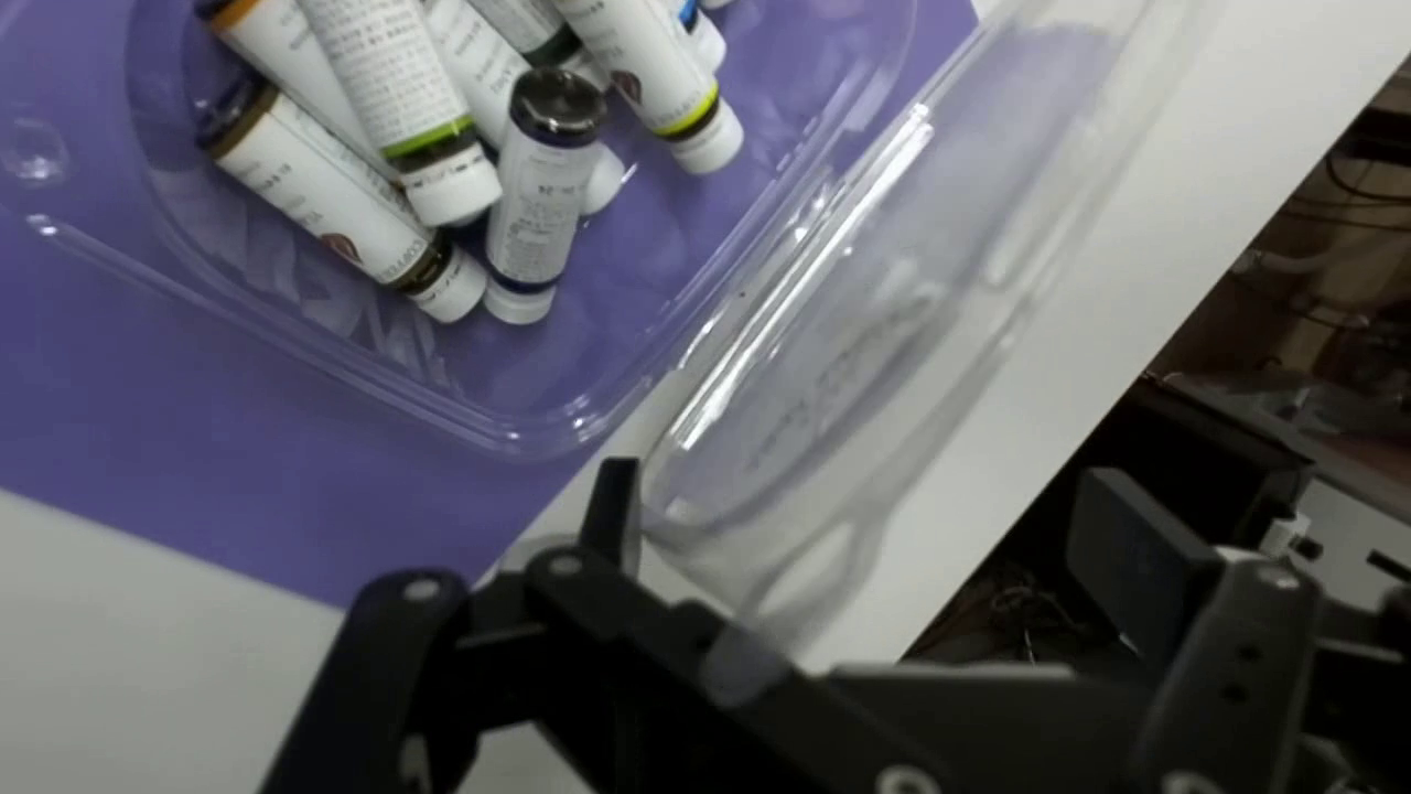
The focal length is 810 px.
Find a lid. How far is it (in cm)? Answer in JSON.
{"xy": [453, 189], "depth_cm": 20.1}
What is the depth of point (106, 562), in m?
0.25
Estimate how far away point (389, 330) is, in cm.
25.7
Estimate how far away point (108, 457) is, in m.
0.23
